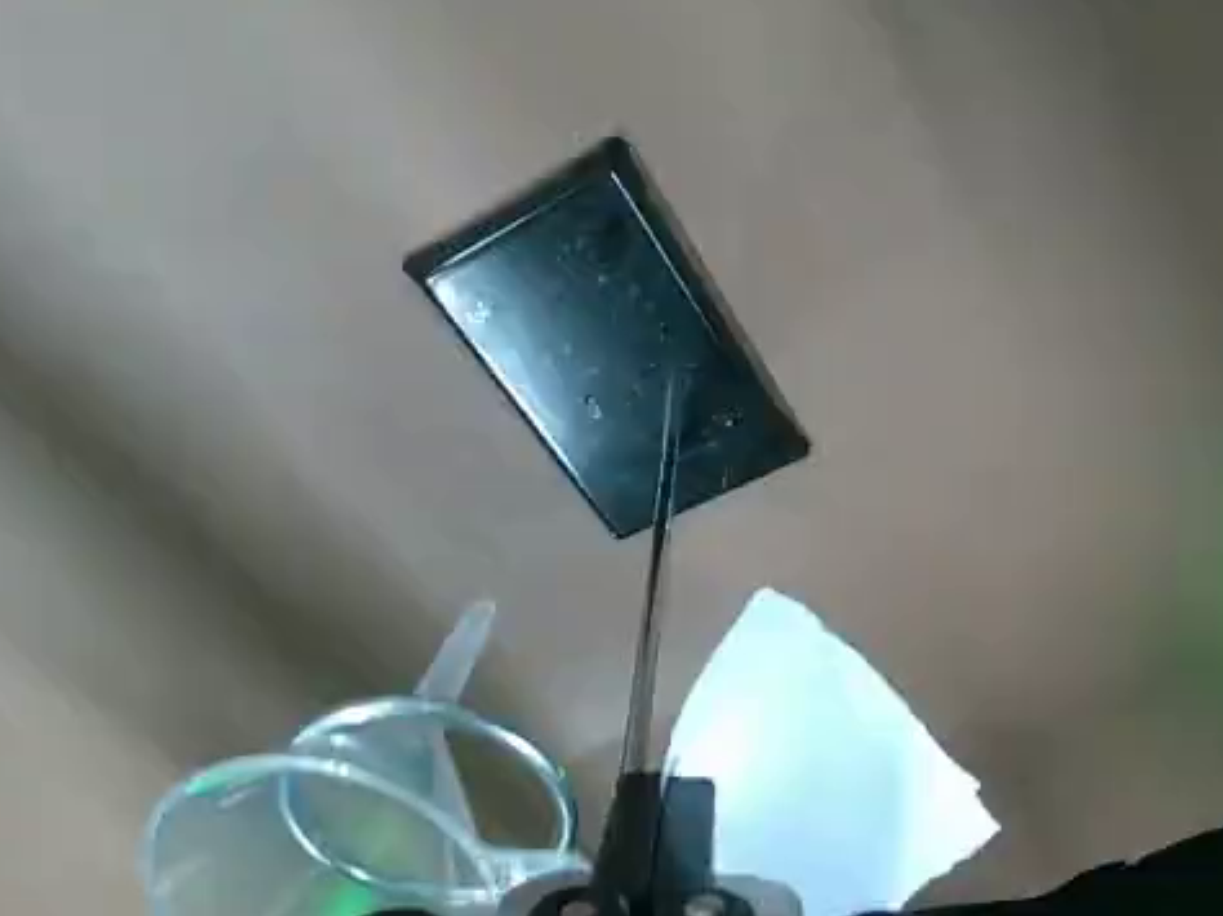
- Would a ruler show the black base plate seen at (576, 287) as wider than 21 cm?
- no
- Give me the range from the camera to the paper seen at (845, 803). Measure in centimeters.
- ~17.1 cm
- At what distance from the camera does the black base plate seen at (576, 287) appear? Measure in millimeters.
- ~518 mm
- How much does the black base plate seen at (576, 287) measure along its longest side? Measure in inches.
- ~7.9 in
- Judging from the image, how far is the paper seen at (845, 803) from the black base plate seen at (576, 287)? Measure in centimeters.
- ~39.1 cm
